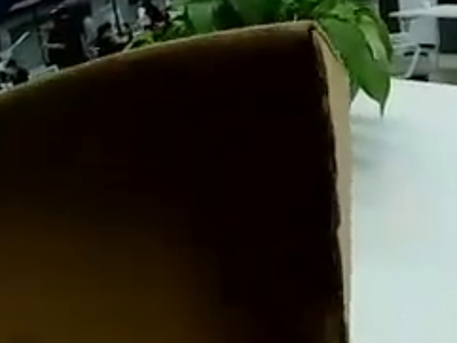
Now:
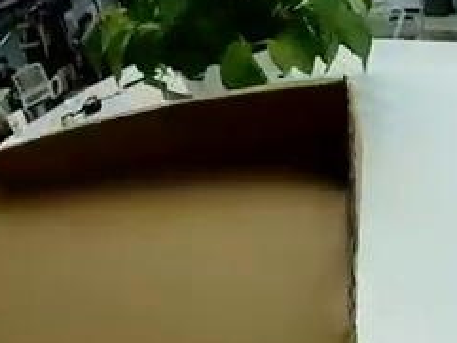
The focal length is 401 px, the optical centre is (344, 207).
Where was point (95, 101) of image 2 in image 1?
hidden
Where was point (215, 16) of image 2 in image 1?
hidden
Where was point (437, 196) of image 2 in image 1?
[440, 239]
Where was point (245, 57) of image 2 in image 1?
hidden
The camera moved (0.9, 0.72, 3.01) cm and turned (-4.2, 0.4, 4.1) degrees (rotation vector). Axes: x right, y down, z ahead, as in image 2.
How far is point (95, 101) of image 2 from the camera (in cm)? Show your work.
In image 1: hidden, so can't triangulate
Depth ≈ 92.3 cm
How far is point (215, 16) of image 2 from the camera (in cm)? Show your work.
In image 1: hidden, so can't triangulate
Depth ≈ 36.9 cm
